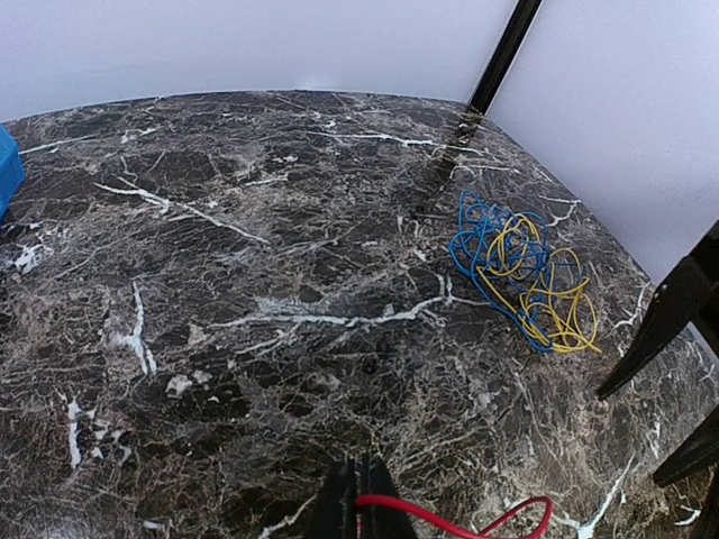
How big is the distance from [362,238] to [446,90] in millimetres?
516

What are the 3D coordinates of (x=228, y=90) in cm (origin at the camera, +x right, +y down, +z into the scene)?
(-17.1, -25.4, 48.4)

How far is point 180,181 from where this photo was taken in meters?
0.313

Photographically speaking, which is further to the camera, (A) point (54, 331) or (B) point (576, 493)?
(B) point (576, 493)

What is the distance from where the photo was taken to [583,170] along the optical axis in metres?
0.593

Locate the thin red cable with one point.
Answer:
[422, 513]

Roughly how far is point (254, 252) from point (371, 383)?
0.129 metres

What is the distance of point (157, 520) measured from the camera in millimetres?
148

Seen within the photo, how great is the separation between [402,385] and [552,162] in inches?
23.88

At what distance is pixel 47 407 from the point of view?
16.3 centimetres

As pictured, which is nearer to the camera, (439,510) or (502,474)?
(439,510)

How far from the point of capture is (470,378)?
0.856 ft

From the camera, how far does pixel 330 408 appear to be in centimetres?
22.0

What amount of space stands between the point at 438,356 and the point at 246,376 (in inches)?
5.29

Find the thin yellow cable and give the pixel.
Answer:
(562,320)

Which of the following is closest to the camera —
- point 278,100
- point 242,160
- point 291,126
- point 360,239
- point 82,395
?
point 82,395

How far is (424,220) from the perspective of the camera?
37.1 cm

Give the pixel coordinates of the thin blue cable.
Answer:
(472, 241)

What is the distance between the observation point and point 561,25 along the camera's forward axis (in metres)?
0.544

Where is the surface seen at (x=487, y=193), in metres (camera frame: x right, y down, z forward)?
(0.168, -0.095, 0.448)
